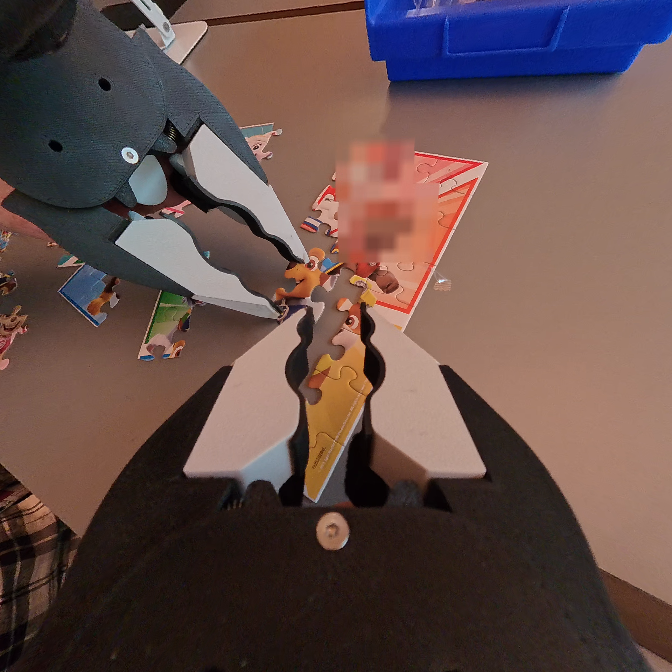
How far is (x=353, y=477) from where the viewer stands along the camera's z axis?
0.516ft

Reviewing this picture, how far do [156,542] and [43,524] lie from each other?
1.243 ft

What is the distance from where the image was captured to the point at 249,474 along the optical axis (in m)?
0.06

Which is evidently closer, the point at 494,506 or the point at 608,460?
the point at 494,506

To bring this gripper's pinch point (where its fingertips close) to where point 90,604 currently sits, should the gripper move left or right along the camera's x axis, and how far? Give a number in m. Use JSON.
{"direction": "left", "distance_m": 0.039}

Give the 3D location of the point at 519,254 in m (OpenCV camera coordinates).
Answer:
(0.118, -0.052, 0.182)

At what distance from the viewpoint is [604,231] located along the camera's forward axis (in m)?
0.17

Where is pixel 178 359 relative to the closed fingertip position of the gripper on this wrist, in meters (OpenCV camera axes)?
(-0.120, 0.033, 0.062)

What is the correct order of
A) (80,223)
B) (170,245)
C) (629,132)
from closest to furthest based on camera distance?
(80,223), (170,245), (629,132)

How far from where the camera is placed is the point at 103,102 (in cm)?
10.9

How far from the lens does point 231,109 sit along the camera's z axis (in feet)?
1.07

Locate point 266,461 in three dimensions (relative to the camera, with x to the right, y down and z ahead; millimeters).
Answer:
(-16, 29, 65)

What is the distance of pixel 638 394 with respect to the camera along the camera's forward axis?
14.0 centimetres

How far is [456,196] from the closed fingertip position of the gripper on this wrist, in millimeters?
138

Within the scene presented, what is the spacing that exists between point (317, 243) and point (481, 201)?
0.405ft

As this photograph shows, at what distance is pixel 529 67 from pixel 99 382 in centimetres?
42.5

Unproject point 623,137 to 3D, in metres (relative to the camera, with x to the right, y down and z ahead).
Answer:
(0.198, -0.137, 0.194)

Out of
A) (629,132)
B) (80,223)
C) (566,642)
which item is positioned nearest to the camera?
(566,642)

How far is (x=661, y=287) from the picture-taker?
6.11 inches

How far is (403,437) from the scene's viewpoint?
0.231 ft

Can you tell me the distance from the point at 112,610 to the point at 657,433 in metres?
0.21

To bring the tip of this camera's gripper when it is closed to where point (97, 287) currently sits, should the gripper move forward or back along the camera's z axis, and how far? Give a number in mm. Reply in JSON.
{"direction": "forward", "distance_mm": 114}

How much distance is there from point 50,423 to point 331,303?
23.9 centimetres

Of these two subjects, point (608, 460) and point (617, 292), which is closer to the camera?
point (608, 460)

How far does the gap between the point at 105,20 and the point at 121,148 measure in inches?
1.61

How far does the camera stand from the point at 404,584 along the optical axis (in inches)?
1.70

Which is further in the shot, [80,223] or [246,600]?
[80,223]
